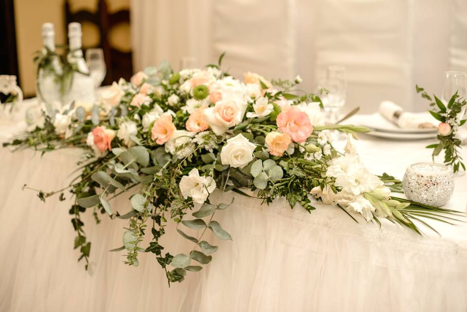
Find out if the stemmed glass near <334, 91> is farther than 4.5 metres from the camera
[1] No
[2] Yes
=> 1
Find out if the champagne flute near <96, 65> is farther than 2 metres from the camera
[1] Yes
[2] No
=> 1
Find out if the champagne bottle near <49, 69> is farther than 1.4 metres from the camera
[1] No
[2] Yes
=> 2
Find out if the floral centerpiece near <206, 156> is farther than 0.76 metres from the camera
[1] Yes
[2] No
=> 1
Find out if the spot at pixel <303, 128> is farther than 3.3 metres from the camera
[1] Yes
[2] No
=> 2
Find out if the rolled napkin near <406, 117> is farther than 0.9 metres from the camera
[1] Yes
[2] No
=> 1
